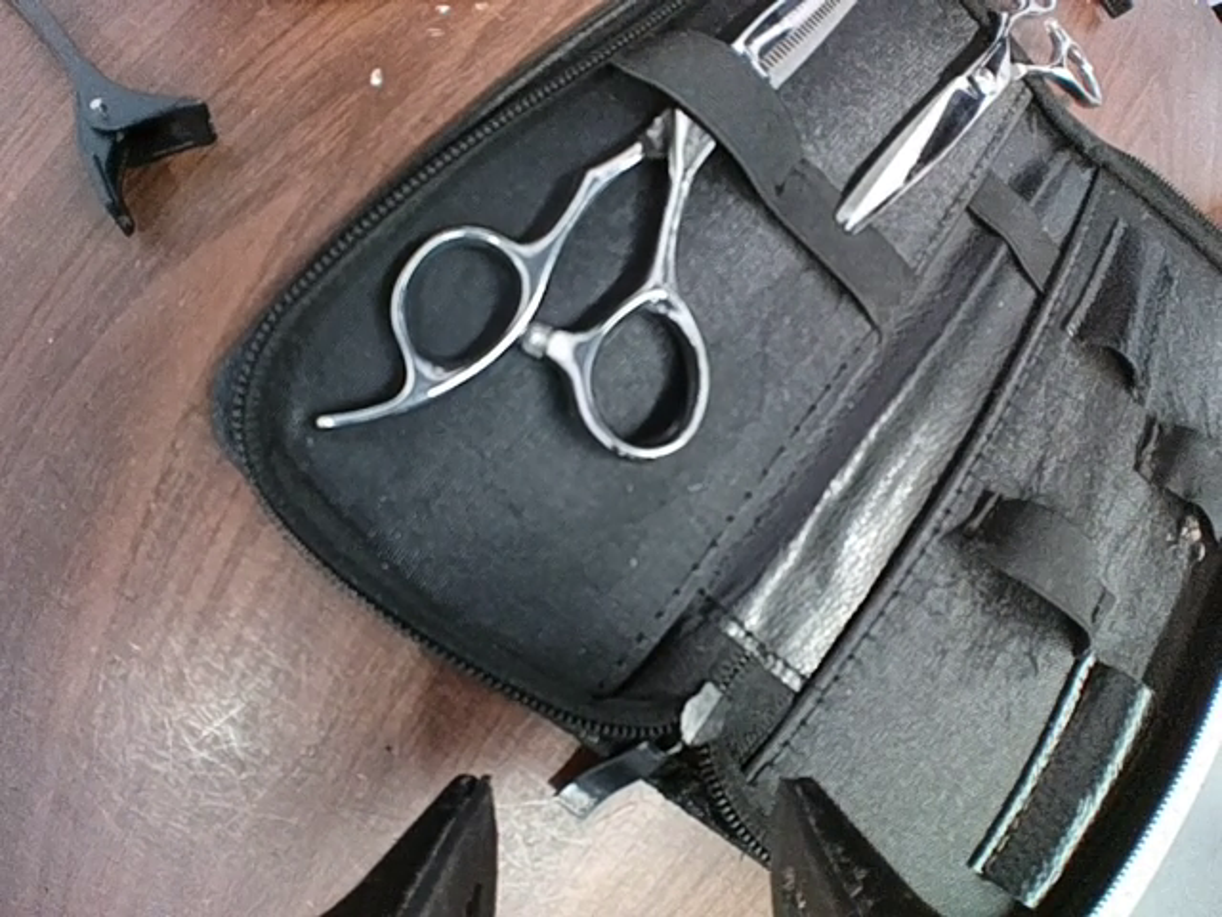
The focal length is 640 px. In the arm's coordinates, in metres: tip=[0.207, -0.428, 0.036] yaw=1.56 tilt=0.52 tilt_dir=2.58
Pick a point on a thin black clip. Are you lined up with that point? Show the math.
Thin black clip: at (128, 128)
Where the gripper would land: (603, 762)
Offset right in the picture ≈ -0.090 m
Offset up in the picture ≈ 0.113 m
Picture right, in the arm's axes = (cos(yaw), sin(yaw)) = (cos(1.56), sin(1.56)) = (0.011, 1.000)
Picture up, in the arm's axes = (-sin(yaw), cos(yaw)) = (-1.000, 0.011)
Move = offset right * picture right + offset up * picture up = -0.090 * (0.011, 1.000) + 0.113 * (-1.000, 0.011) = (-0.114, -0.089) m
New position = tip + move = (0.207, -0.428) + (-0.114, -0.089) = (0.093, -0.517) m
Length of the move = sqrt((-0.114)^2 + (-0.089)^2) = 0.145 m
Lined up (within 0.02 m)? 0.145 >= 0.02, so no
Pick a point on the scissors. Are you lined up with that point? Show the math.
Scissors: at (944, 123)
Where the gripper would land: (603, 762)
Offset right in the picture ≈ 0.084 m
Offset up in the picture ≈ 0.141 m
Picture right, in the arm's axes = (cos(yaw), sin(yaw)) = (cos(1.56), sin(1.56)) = (0.011, 1.000)
Picture up, in the arm's axes = (-sin(yaw), cos(yaw)) = (-1.000, 0.011)
Move = offset right * picture right + offset up * picture up = 0.084 * (0.011, 1.000) + 0.141 * (-1.000, 0.011) = (-0.140, 0.086) m
New position = tip + move = (0.207, -0.428) + (-0.140, 0.086) = (0.067, -0.342) m
Length of the move = sqrt((-0.140)^2 + 0.086^2) = 0.164 m
Lined up (within 0.02 m)? 0.164 >= 0.02, so no
